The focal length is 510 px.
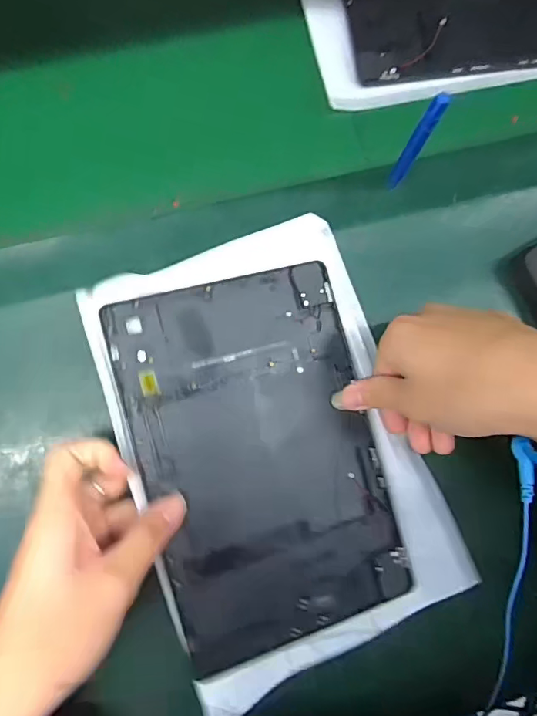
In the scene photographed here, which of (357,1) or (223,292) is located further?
(357,1)

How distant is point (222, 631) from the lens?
31.0 centimetres

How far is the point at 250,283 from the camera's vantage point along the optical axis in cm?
34.7

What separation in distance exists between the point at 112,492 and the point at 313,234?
215 mm

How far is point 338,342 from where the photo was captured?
14.03 inches

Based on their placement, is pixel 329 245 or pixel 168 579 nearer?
pixel 168 579

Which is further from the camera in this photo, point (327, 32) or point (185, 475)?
point (327, 32)

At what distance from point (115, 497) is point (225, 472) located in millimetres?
68

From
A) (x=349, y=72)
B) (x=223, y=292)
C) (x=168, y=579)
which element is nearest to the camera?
(x=168, y=579)

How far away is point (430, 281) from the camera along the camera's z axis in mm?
373

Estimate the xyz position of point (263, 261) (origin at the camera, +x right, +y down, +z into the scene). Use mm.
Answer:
(-4, -66, 346)

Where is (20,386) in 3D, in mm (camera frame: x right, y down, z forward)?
(-168, 19, 347)

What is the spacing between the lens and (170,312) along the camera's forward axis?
0.329 metres

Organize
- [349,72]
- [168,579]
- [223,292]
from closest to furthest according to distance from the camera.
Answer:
1. [168,579]
2. [223,292]
3. [349,72]

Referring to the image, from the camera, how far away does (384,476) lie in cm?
35.0

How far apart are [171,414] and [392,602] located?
0.195 meters

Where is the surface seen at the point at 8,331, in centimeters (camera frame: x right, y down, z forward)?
(-17.5, -1.8, 34.5)

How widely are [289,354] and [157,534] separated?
0.141 meters

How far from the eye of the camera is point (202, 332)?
13.15 inches

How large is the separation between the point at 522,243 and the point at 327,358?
162 millimetres

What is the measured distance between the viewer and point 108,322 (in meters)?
0.316

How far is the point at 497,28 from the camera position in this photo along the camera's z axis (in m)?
0.387

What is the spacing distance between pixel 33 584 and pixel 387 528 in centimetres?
21.8
